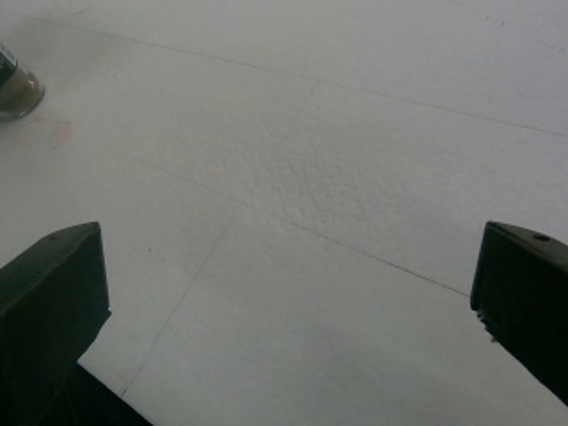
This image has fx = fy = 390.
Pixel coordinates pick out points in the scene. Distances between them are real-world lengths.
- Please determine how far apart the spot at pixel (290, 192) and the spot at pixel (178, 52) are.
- 0.151m
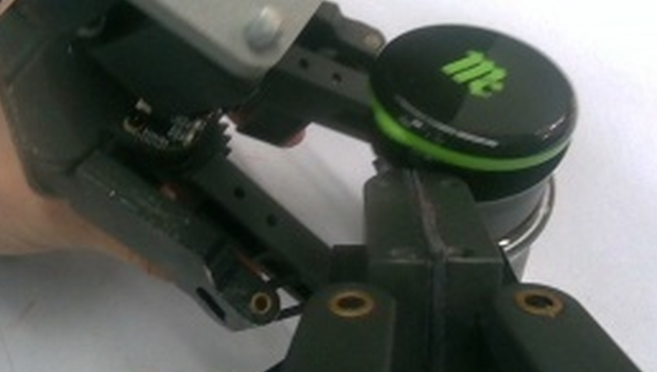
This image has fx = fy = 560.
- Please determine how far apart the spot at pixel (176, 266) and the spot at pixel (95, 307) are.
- 0.114m
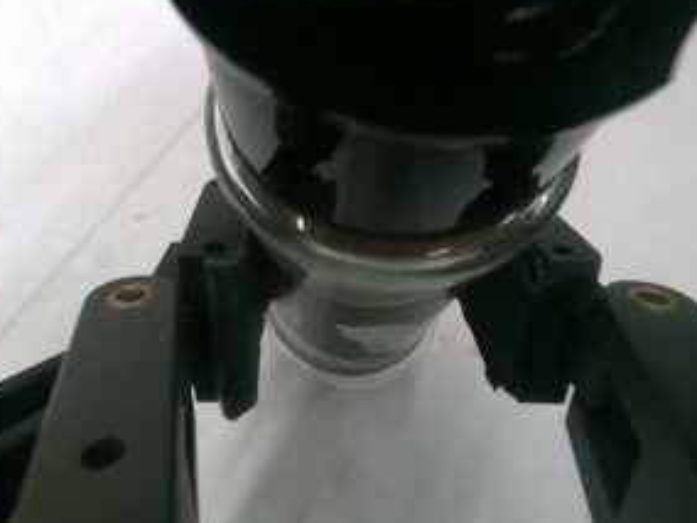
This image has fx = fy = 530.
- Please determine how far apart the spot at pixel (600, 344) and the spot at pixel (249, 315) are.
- 0.046m
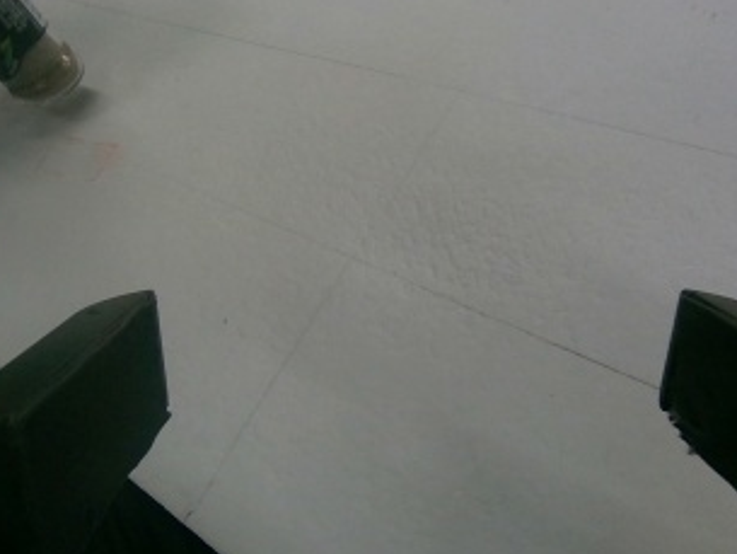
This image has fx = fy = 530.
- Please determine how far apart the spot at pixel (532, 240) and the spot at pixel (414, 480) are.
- 0.093m
